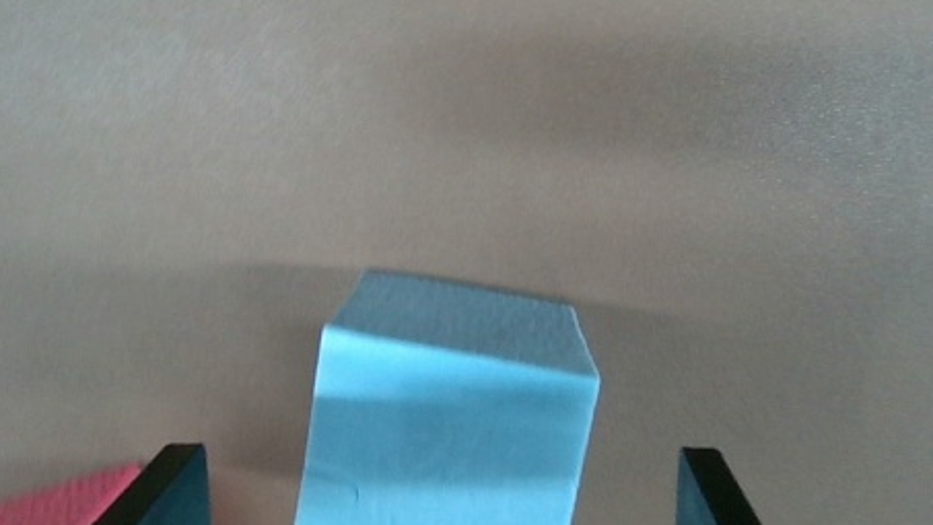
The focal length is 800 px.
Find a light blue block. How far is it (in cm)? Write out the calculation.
Position in the image: (456, 390)
Endpoints: (311, 427), (580, 470)
Span in the image = √((580 - 311)² + (470 - 427)²) = 272 px
True span ≈ 5.8 cm
Depth = focal length × true span / span in the image = 800 × 5.8 / 272 = 17.1 cm
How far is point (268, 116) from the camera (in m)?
0.22
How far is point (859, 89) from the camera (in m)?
0.22
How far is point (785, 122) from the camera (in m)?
0.22
